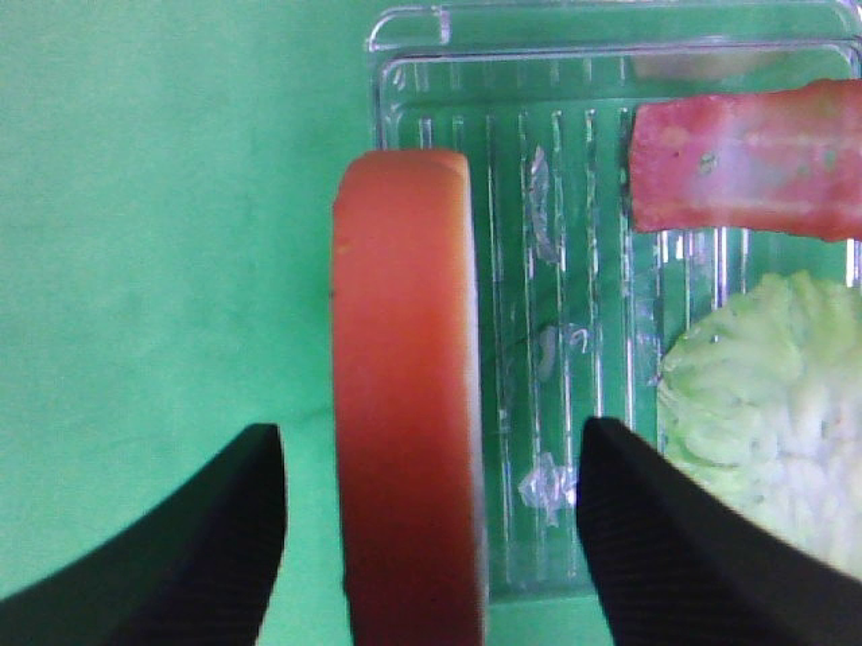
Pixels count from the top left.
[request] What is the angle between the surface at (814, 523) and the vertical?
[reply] approx. 9 degrees
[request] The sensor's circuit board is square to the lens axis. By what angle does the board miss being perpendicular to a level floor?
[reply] approx. 79 degrees
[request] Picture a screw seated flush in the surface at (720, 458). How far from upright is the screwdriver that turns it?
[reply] approx. 28 degrees
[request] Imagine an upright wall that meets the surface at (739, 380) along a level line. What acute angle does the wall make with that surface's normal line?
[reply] approx. 58 degrees
